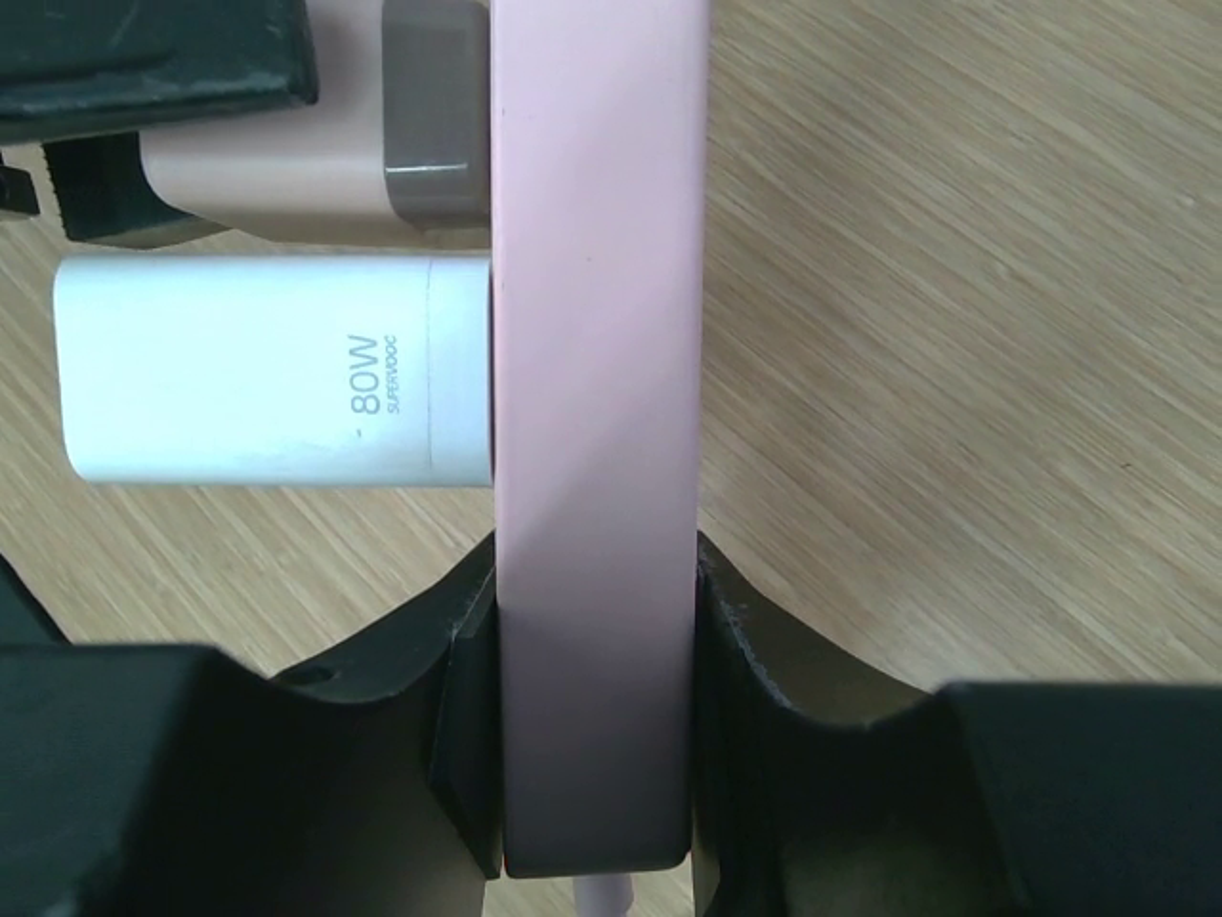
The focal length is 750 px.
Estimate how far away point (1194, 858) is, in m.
0.031
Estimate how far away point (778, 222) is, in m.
0.269
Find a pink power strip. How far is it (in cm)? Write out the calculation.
Pixel: (600, 81)
Opposite edges: (497, 438), (697, 438)
Size in the image = 697 − 497 = 200 px
True size ≈ 2.6 cm
Depth = focal length × true size / size in the image = 750 × 2.6 / 200 = 9.8 cm
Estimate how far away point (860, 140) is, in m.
0.264
